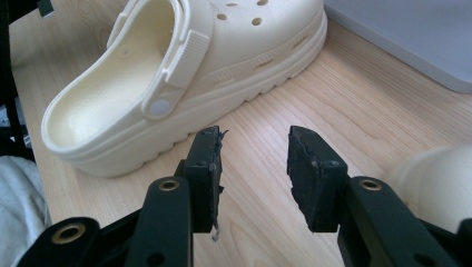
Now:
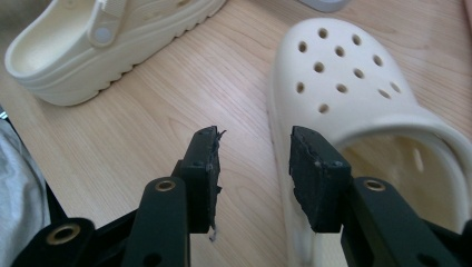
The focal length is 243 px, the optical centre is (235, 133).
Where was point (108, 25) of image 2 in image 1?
[169, 96]
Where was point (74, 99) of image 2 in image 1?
[113, 172]
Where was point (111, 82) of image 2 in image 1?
[160, 153]
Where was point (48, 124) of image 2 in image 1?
[80, 194]
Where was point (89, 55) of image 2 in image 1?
[139, 128]
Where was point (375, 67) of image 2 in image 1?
out of view
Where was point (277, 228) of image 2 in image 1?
out of view
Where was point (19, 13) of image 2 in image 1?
[72, 45]
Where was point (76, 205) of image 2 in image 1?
out of view
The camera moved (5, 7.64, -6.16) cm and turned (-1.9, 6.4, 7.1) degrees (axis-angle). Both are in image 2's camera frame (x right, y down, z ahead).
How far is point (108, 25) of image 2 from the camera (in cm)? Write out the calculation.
Match in image 1: (169, 96)
Lens distortion: small
With the camera's turn undone = (169, 96) rotated by (1.9, -6.4, -7.1) degrees = (134, 97)
Parallax in y = 97 - 25 = 72 px
Pixels from centre = 97 - 133 = -36 px
Depth = (focal length × move down - pixels from centre × move ahead) / parallax = (243 × 7.64 - (-36) × (-6.16)) / 72 = (1856.52 - 221.76) / 72 = 1634.76 / 72 = 22.7 cm
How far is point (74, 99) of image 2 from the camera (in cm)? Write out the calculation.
Match in image 1: (113, 172)
Lens distortion: small
With the camera's turn undone = (113, 172) rotated by (1.9, -6.4, -7.1) degrees = (84, 183)
Parallax in y = 183 - 99 = 84 px
Pixels from centre = 183 - 133 = 50 px
Depth = (focal length × move down - pixels from centre × move ahead) / parallax = (243 × 7.64 - 50 × (-6.16)) / 84 = (1856.52 - (-308)) / 84 = 2164.52 / 84 = 25.8 cm
